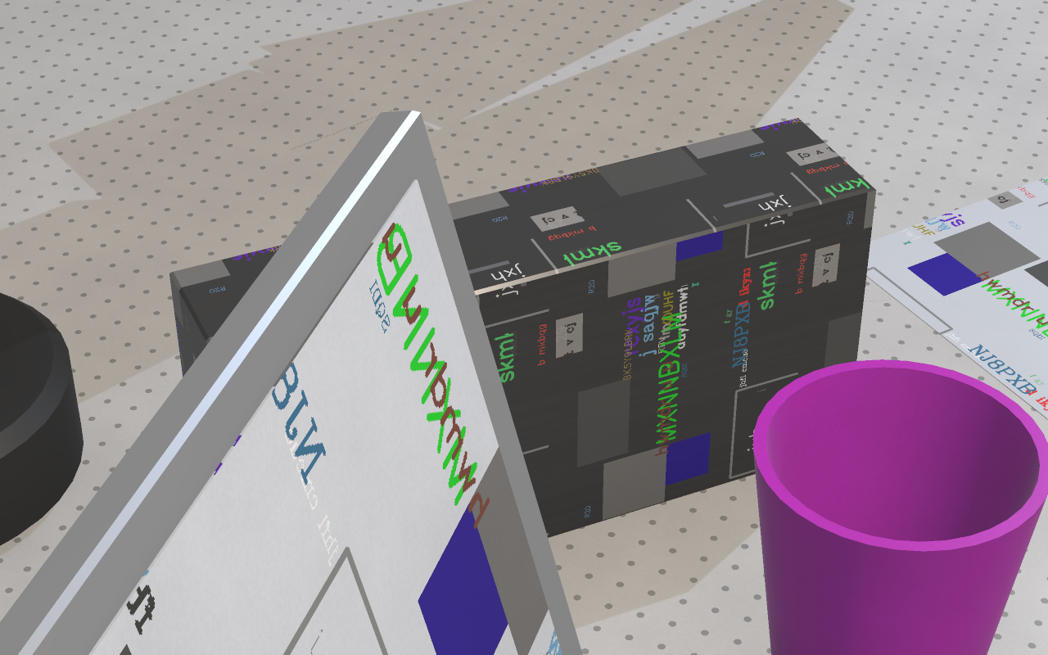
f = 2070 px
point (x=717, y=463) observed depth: 565 mm
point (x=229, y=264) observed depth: 505 mm
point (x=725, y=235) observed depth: 519 mm
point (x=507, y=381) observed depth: 515 mm
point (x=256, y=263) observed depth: 506 mm
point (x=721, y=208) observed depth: 524 mm
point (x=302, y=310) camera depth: 315 mm
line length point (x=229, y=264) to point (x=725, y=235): 123 mm
